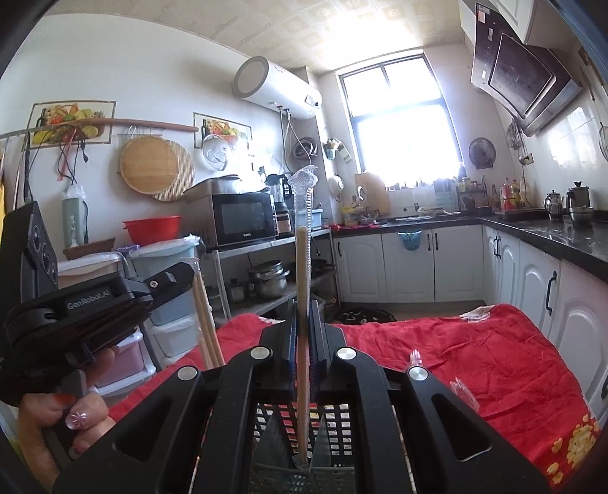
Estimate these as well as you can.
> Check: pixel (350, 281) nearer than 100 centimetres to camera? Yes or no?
No.
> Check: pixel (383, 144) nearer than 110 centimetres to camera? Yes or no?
No.
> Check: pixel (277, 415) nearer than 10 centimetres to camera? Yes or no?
No.
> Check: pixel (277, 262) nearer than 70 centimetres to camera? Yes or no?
No.
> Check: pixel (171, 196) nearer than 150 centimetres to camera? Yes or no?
Yes.
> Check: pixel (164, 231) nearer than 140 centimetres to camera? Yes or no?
Yes.
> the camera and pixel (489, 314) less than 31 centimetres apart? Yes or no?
No.
